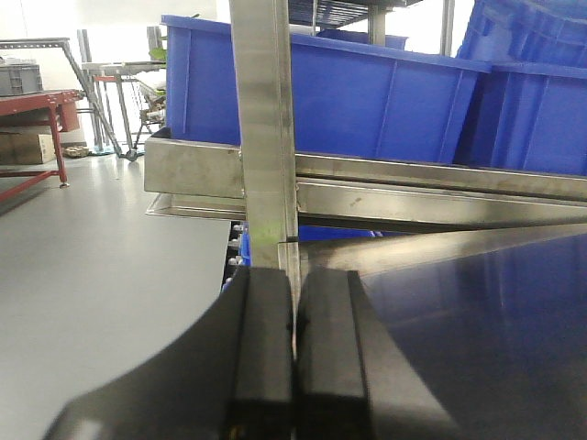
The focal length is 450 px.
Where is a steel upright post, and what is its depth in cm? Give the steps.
Position in the image: (267, 137)
Endpoints: (242, 148), (293, 145)
Size in pixels = sqrt((293 - 242)^2 + (148 - 145)^2) = 51 px
Physical size ≈ 5.9 cm
Depth = focal length * physical size / size in pixels = 450 * 5.9 / 51 = 52.1 cm
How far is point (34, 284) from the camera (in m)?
1.830
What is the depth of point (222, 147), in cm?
56.7
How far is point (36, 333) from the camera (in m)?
1.483
